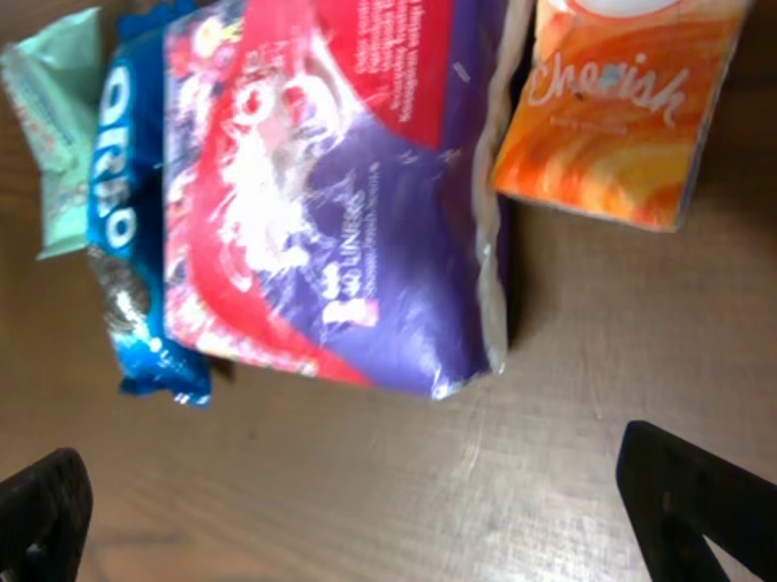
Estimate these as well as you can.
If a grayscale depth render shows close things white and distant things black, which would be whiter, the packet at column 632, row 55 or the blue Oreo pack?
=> the packet
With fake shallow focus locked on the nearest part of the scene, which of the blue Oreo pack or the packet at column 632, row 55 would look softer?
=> the blue Oreo pack
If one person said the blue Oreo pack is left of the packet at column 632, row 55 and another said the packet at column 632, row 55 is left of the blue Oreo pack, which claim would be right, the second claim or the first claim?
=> the first claim
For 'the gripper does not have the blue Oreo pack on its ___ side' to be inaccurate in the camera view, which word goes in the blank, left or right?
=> left
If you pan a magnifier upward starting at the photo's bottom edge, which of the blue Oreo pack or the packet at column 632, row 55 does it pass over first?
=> the blue Oreo pack
